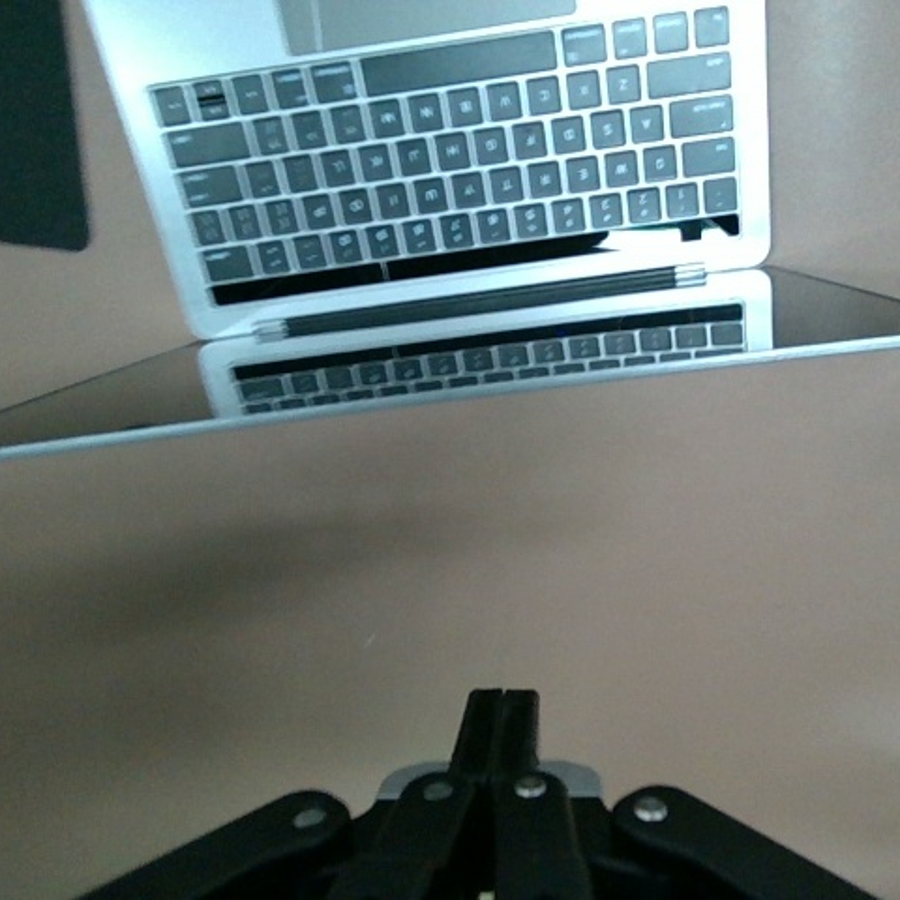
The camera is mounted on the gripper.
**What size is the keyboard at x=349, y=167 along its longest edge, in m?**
0.271 m.

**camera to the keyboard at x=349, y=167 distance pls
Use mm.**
349 mm.

